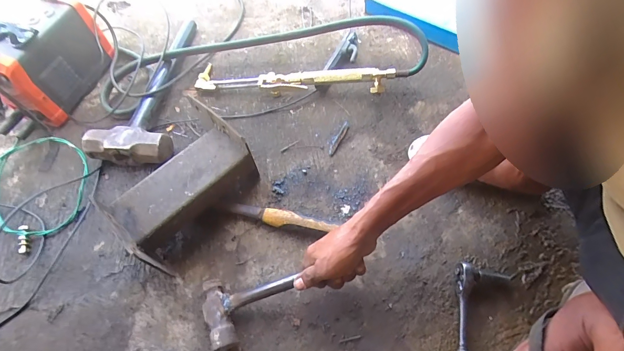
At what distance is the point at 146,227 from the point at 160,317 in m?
0.154

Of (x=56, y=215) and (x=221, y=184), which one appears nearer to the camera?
(x=221, y=184)

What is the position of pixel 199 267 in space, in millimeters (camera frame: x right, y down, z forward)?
(-193, 158, 565)

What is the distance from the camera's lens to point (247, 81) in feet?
2.353

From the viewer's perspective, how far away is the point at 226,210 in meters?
0.599

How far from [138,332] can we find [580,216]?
2.182ft

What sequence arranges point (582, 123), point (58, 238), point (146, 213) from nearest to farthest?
1. point (582, 123)
2. point (146, 213)
3. point (58, 238)

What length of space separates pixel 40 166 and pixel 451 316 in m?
0.832

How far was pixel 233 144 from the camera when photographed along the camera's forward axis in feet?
1.875

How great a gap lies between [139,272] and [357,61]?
1.987ft

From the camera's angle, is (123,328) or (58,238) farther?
(58,238)

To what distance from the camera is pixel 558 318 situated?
45.8 centimetres

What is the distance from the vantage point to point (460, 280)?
0.510 m

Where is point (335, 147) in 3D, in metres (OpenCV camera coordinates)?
(0.047, -0.055, 0.652)

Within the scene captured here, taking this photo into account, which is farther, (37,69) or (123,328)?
(37,69)

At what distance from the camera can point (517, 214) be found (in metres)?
0.569

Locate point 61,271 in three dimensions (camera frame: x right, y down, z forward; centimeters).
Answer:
(-44.2, 16.9, 57.9)

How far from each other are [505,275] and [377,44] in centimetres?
55.9

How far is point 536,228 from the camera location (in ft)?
1.828

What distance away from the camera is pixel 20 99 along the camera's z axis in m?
0.626

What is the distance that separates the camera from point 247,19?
0.828 metres

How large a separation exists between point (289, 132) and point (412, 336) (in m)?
0.432

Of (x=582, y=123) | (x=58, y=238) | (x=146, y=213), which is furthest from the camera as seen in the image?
(x=58, y=238)
